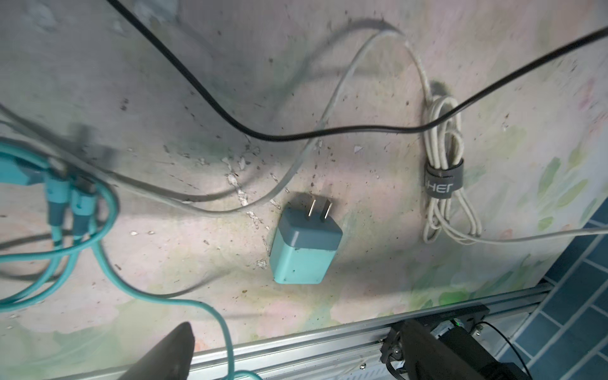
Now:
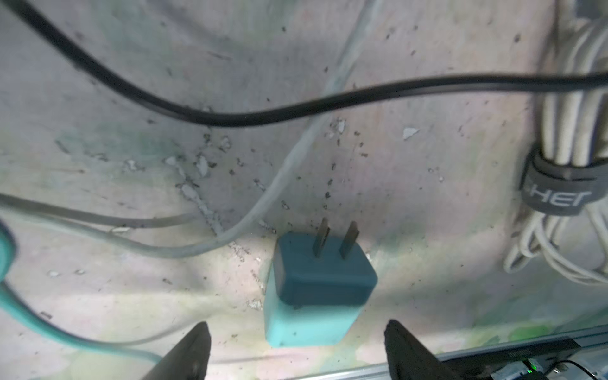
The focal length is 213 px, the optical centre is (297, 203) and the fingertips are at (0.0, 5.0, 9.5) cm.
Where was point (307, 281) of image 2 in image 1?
[302, 231]
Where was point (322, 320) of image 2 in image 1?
[310, 258]
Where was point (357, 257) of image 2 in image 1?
[330, 223]
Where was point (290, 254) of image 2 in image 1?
[290, 218]
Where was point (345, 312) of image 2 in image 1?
[325, 255]
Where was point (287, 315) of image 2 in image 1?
[290, 254]
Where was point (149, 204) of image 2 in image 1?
[206, 186]
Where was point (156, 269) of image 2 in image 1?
[201, 233]
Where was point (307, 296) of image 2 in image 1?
[302, 241]
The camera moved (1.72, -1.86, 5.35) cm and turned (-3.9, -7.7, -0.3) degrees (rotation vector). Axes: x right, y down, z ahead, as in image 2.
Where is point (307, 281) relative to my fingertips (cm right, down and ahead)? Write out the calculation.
Match in image 1: (302, 231)
Lens distortion: small
Without the rotation = (302, 231) rotated by (3.9, 7.7, 0.3) degrees = (331, 217)
Parallax in y = 217 − 281 = -64 px
Pixels from centre = 217 − 203 = 14 px
Depth = (focal length × move down − pixels from centre × move ahead) / parallax = (213 × (-1.86) − 14 × 5.35) / (-64) = (-396.18 − 74.9) / (-64) = -471.08 / (-64) = 7.4 cm
Right of the camera ≈ 0.4 cm
Down from the camera ≈ 2.5 cm
From the fingertips = (right, down, depth) − fingertips = (0.4, 2.5, 7.4) − (0.0, 5.0, 9.5) = (0.4, -2.5, -2.1) cm
Between the fingers? no
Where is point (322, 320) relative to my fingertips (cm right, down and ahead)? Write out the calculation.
Match in image 1: (310, 258)
Lens distortion: small
Without the rotation = (310, 258) rotated by (3.9, 7.7, 0.3) degrees = (338, 244)
Parallax in y = 244 − 320 = -76 px
Pixels from centre = 244 − 203 = 41 px
Depth = (focal length × move down − pixels from centre × move ahead) / parallax = (213 × (-1.86) − 41 × 5.35) / (-76) = (-396.18 − 219.35) / (-76) = -615.53 / (-76) = 8.1 cm
Right of the camera ≈ 1.0 cm
Down from the camera ≈ 4.1 cm
From the fingertips = (right, down, depth) − fingertips = (1.0, 4.1, 8.1) − (0.0, 5.0, 9.5) = (1.0, -0.9, -1.4) cm
Between the fingers? maybe
